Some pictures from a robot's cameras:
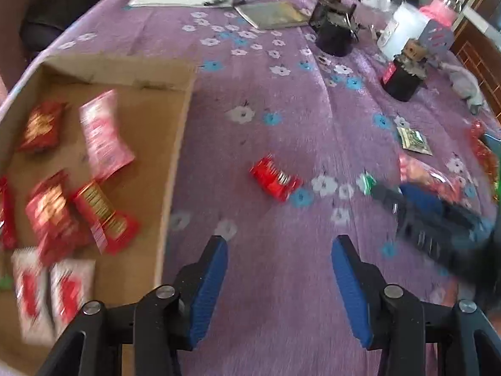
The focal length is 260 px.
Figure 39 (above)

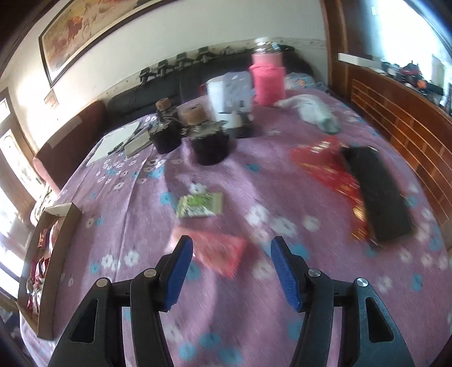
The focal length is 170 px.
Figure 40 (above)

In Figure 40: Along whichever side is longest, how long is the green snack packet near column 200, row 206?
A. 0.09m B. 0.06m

B.

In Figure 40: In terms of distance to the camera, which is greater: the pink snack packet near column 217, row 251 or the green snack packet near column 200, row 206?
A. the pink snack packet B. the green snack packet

B.

